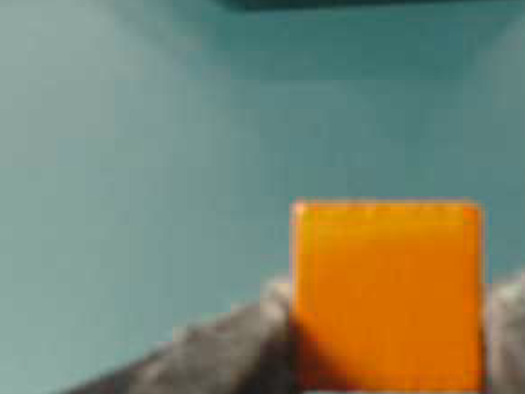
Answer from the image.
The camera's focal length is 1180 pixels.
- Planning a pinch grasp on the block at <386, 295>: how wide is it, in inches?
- 0.9 in
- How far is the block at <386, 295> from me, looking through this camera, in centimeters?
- 14.3 cm
